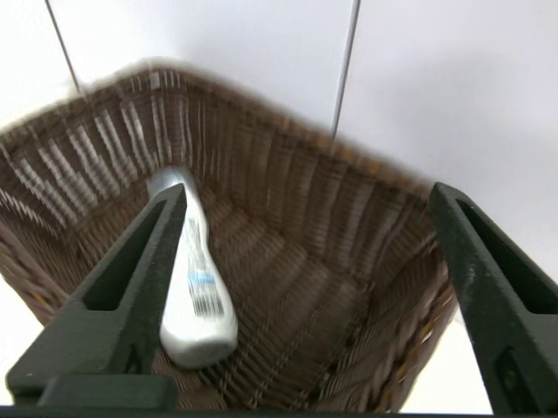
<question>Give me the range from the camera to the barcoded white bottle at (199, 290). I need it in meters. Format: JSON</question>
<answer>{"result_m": 0.235}</answer>
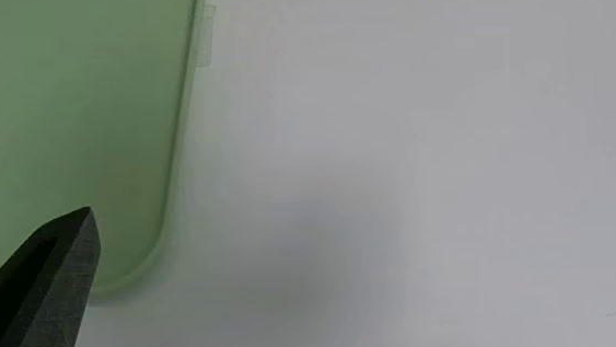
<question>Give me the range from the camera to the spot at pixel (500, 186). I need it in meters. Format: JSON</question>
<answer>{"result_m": 0.313}</answer>
